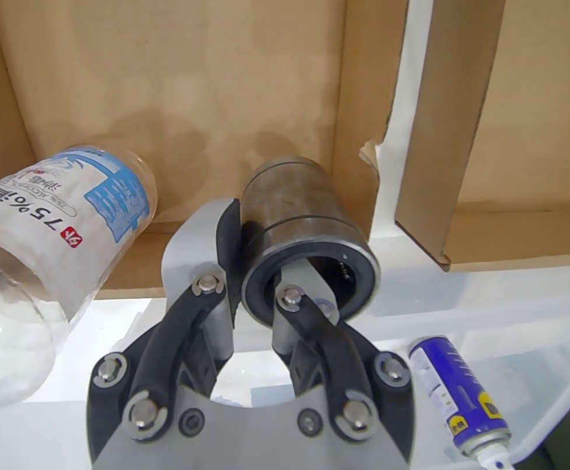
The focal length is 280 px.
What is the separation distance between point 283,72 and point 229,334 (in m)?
0.15

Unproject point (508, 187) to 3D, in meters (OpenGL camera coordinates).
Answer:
(0.172, 0.036, -0.219)

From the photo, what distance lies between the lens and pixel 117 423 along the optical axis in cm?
6.2

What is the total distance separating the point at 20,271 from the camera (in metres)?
0.08

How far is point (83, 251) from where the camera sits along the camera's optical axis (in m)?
0.10

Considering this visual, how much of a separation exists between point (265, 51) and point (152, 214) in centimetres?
12.1

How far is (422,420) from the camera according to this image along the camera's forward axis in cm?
27.5

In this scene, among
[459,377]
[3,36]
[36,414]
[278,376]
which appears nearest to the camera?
[3,36]

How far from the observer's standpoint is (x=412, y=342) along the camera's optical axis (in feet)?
0.97

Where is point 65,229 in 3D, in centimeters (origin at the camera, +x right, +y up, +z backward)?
(-8.2, 0.2, -9.5)

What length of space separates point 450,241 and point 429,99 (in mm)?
87

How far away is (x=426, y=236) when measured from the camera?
0.570 ft

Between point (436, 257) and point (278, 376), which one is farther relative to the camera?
point (278, 376)

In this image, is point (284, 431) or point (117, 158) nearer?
point (284, 431)

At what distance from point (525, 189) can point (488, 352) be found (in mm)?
197

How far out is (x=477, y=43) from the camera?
12.0 cm

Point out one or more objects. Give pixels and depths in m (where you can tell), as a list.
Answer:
- blue spray can (455, 399): 0.238 m
- steel bearing (297, 208): 0.118 m
- clear bottle (25, 266)

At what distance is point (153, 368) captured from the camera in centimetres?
6.8
